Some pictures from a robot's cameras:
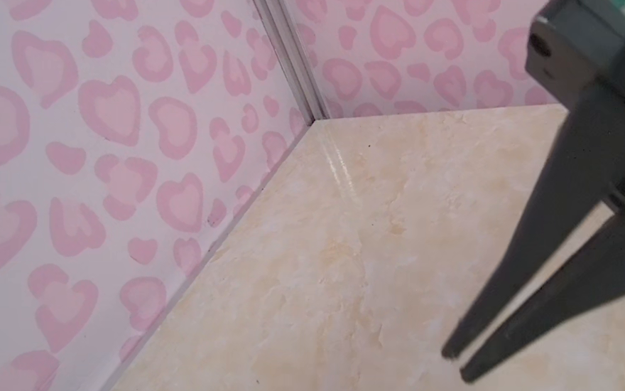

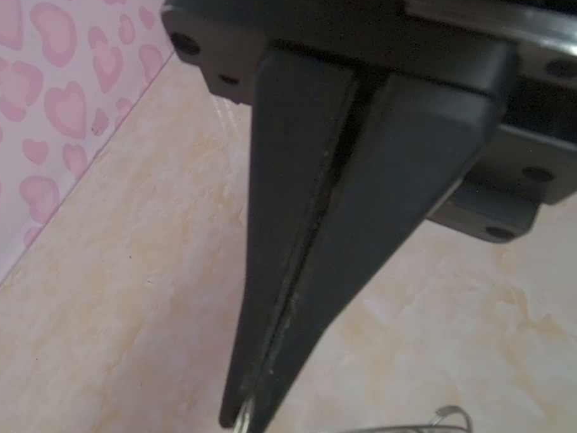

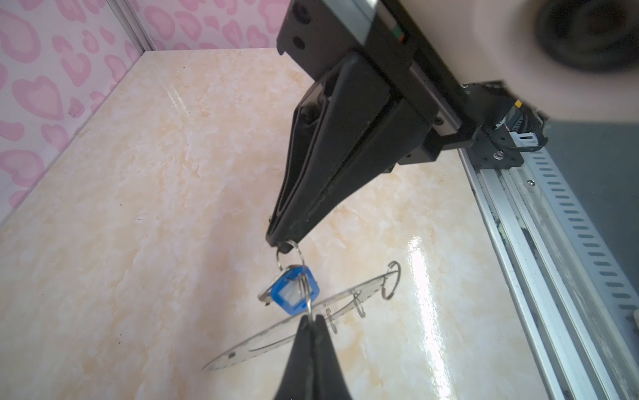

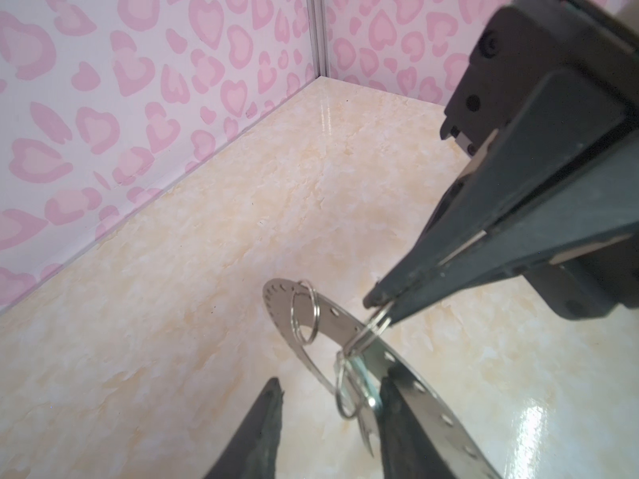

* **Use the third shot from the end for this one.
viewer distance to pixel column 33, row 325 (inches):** 15.4
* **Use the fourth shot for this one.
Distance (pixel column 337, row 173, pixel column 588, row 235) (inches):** 17.8
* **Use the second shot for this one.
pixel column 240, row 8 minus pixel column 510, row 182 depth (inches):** -1.1
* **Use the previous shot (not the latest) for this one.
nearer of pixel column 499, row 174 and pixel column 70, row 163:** pixel column 499, row 174
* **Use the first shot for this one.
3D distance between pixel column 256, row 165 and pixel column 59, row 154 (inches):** 10.9
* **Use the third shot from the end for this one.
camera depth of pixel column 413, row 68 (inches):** 3.4
